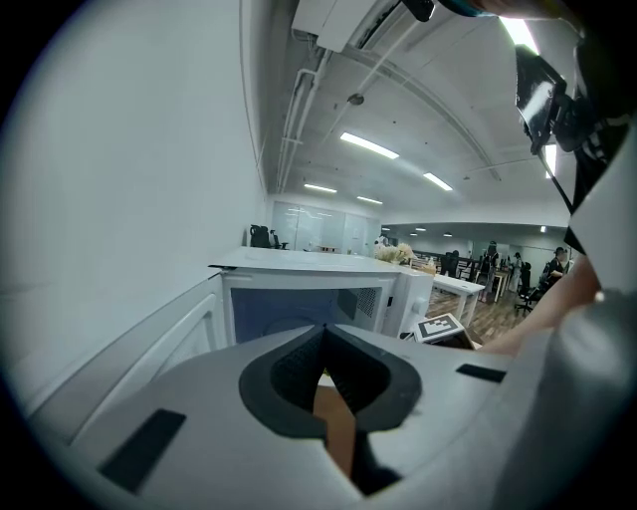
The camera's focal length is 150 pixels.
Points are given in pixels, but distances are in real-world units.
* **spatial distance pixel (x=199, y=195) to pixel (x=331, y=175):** 5.10 metres
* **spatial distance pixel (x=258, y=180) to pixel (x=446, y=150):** 4.21 metres
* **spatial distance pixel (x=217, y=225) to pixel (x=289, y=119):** 1.84 metres
